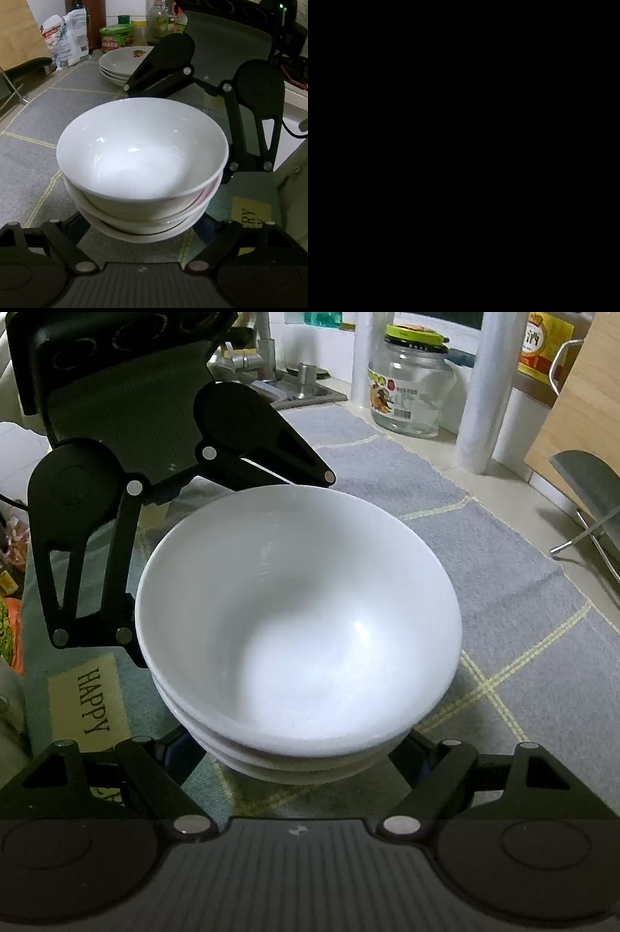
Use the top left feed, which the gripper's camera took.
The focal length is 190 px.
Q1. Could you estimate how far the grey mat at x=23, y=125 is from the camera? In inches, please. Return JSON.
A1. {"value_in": 10.4}

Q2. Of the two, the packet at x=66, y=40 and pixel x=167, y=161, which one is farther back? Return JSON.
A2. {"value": "packet at x=66, y=40"}

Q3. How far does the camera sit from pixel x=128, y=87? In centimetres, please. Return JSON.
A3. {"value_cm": 18.7}

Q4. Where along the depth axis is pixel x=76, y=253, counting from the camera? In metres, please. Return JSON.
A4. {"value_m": 0.063}

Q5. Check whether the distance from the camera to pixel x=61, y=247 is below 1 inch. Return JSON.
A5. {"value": false}

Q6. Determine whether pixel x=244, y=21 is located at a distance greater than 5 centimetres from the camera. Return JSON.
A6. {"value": true}

